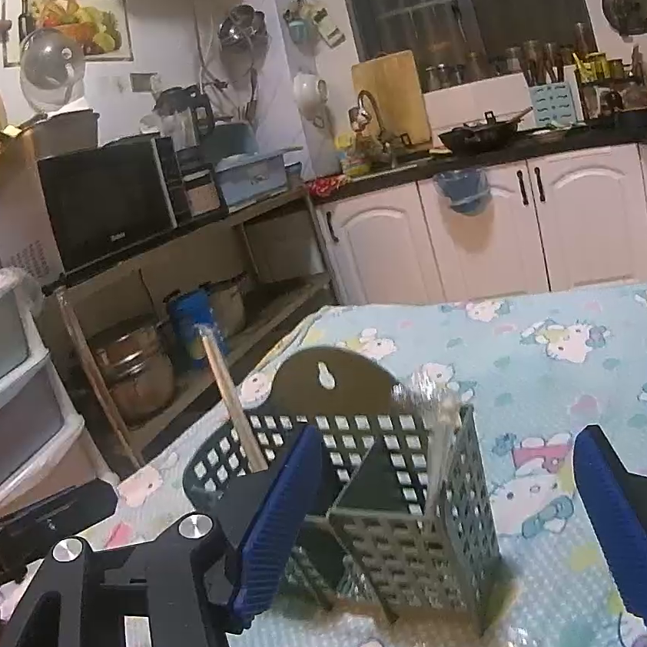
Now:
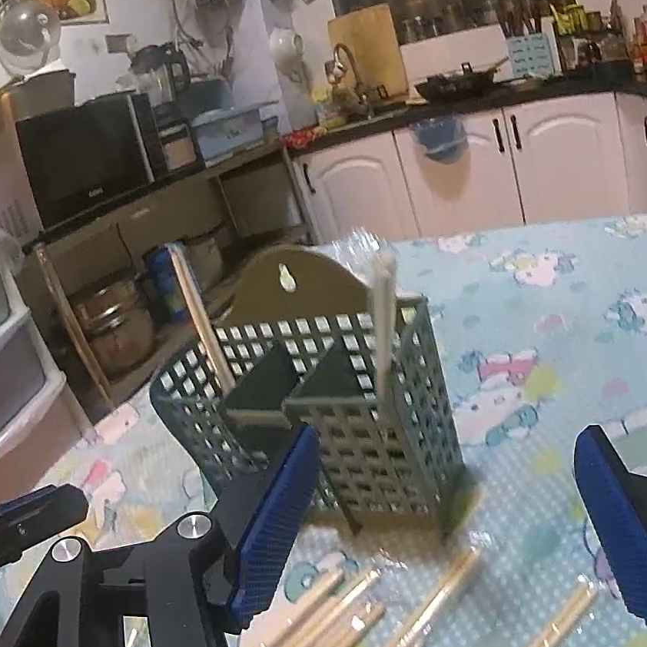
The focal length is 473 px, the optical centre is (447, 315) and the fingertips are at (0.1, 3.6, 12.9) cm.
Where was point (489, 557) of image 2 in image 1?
out of view
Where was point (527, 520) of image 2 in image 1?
[563, 616]
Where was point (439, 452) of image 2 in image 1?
[479, 549]
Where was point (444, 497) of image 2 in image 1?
[482, 591]
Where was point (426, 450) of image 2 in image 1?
[465, 542]
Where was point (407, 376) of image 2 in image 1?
[449, 474]
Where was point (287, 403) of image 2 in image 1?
[332, 511]
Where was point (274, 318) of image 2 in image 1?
[312, 412]
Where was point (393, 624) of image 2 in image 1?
out of view
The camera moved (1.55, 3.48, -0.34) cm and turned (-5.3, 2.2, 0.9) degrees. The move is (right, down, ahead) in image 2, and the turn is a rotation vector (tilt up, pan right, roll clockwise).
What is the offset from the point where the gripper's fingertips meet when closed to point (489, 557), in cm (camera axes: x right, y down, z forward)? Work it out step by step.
Same point in image 1: out of view, so can't triangulate
Depth by eye ≈ 23.4 cm
Right of the camera ≈ 2.3 cm
Down from the camera ≈ 13.2 cm
Offset = (right, down, depth) − fingertips = (2.3, 13.2, 23.4) − (0.1, 3.6, 12.9) = (2.2, 9.6, 10.5) cm
Between the fingers? no
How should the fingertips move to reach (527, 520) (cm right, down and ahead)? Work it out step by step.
Same point in image 1: (563, 616)
Lens distortion: too large to triangulate
Depth by eye ≈ 25.0 cm
Right of the camera ≈ 4.6 cm
Down from the camera ≈ 11.7 cm
Offset = (right, down, depth) − fingertips = (4.6, 11.7, 25.0) − (0.1, 3.6, 12.9) = (4.5, 8.1, 12.1) cm
Between the fingers? no
